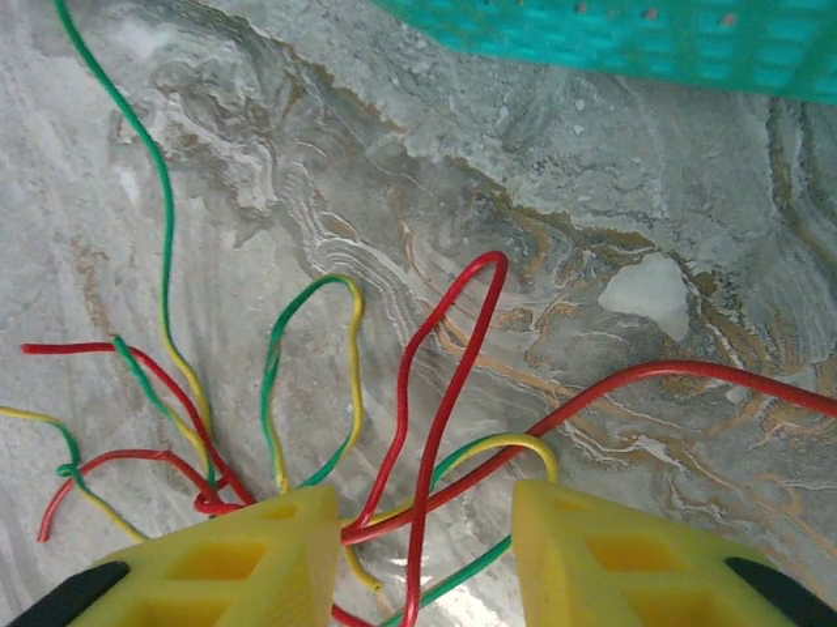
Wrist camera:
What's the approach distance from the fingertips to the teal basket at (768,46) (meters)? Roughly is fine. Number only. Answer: 0.03
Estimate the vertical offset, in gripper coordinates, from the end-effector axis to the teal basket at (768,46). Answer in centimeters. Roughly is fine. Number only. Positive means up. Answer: 8
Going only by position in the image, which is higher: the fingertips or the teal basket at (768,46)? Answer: the teal basket at (768,46)
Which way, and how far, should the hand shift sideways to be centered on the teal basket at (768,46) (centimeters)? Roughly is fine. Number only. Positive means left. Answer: -6
